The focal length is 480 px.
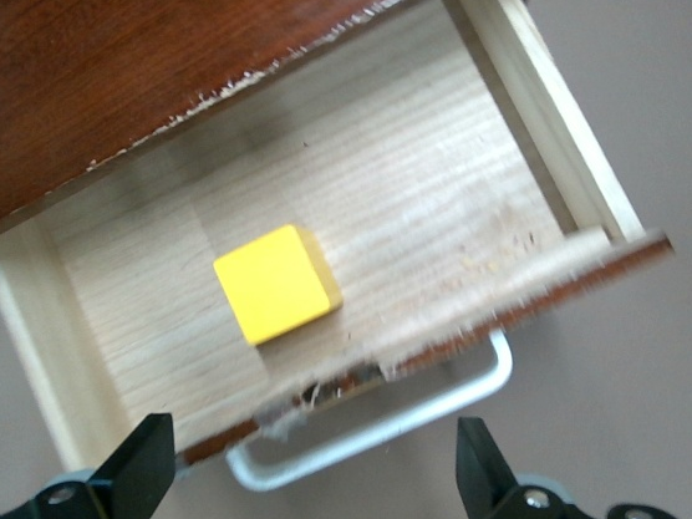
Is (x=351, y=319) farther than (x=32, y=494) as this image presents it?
No

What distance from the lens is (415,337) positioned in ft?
0.785

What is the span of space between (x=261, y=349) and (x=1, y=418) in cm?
32.7

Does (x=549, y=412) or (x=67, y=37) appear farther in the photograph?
(x=549, y=412)

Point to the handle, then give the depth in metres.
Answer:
[386, 431], 0.261 metres

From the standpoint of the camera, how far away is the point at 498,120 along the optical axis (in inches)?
11.14

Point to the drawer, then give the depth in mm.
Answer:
(423, 191), 288 mm

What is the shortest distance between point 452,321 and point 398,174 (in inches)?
3.96

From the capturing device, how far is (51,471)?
44.5 cm

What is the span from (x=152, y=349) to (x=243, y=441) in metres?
0.110

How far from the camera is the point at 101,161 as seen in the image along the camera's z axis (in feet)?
0.737

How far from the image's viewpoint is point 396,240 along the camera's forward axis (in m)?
0.290

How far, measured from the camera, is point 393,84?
292 millimetres

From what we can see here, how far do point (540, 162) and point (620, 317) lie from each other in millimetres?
179

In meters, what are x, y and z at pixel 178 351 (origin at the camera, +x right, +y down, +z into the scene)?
(-0.106, 0.058, 0.307)

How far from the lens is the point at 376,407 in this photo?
15.95 inches

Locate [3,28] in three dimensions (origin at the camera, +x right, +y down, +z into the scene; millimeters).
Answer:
(-171, -115, 238)

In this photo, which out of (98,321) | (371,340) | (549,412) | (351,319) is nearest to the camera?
(371,340)

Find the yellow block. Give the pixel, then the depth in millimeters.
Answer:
(276, 281), 250 millimeters

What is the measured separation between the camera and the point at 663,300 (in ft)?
1.232
